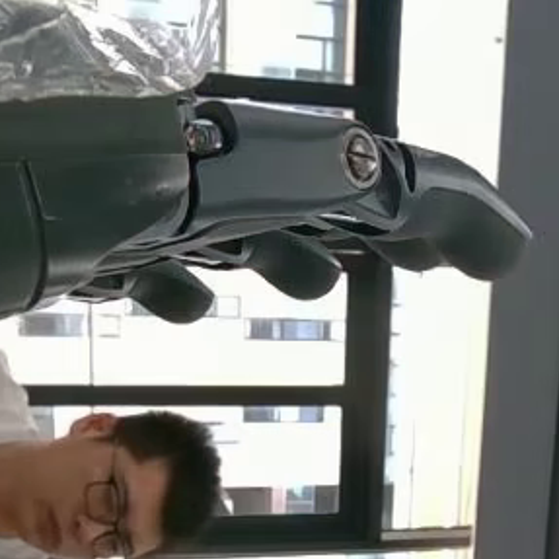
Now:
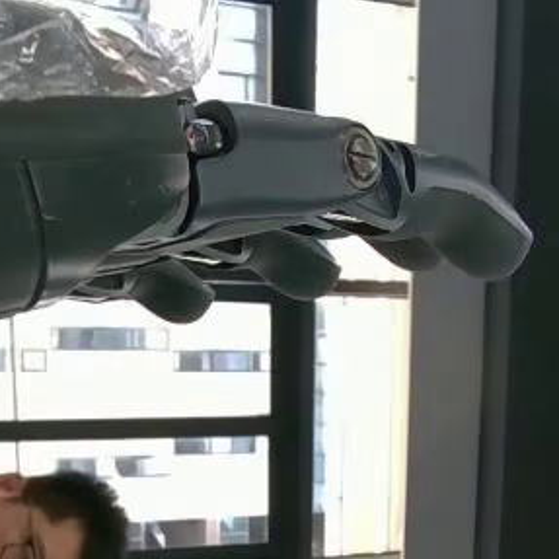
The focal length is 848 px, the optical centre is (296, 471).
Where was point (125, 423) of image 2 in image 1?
[196, 390]
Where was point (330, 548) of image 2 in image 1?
[398, 520]
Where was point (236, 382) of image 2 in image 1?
[307, 351]
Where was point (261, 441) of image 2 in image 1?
[332, 410]
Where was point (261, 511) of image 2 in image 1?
[331, 480]
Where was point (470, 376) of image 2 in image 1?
[550, 350]
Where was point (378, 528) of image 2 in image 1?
[449, 502]
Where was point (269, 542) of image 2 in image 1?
[338, 512]
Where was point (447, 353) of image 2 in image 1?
[526, 325]
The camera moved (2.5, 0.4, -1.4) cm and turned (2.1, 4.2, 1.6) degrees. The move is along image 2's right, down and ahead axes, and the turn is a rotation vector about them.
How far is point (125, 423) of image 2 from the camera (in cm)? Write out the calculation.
In image 1: (196, 390)
Lens distortion: small
Without the rotation = (196, 390) rotated by (-2.1, -4.2, -1.6) degrees = (131, 424)
Disparity in x = 131 - 125 = 6 px, too small to triangulate
Depth by eye ≈ 278.3 cm
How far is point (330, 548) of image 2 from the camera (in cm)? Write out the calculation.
In image 1: (398, 520)
Lens distortion: small
Without the rotation = (398, 520) rotated by (-2.1, -4.2, -1.6) degrees = (337, 549)
Disparity in x = 337 - 330 = 7 px, too small to triangulate
Depth by eye ≈ 299.4 cm
